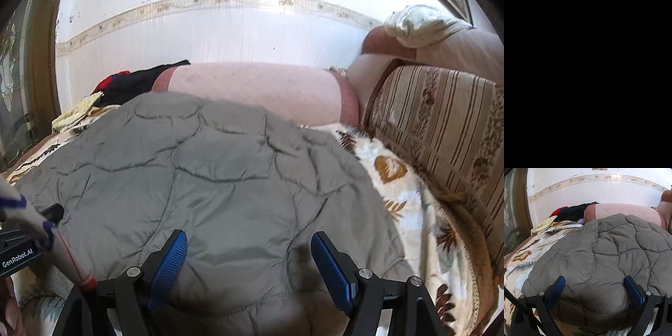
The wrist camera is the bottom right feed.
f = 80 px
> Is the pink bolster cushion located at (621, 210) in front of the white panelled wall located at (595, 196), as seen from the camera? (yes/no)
Yes.
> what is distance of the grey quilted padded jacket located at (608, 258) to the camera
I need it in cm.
12.2 cm.
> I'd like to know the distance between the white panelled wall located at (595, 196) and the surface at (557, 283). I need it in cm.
92.2 cm.
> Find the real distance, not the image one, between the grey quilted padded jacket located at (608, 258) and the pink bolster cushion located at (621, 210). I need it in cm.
58.4 cm.
